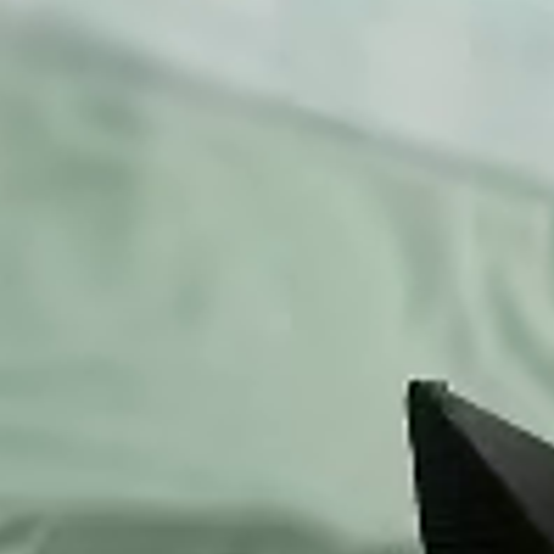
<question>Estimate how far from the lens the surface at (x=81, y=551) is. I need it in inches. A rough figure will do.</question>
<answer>Roughly 14 in.</answer>
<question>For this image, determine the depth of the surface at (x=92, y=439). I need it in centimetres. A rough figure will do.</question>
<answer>Roughly 35 cm.</answer>
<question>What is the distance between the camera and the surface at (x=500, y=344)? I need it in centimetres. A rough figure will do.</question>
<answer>Roughly 43 cm.</answer>
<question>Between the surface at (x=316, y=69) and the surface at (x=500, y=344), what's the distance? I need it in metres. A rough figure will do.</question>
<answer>Roughly 0.11 m.</answer>
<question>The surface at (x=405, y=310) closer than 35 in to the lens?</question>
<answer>Yes.</answer>
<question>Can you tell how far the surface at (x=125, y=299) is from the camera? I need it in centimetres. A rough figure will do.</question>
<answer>Roughly 36 cm.</answer>
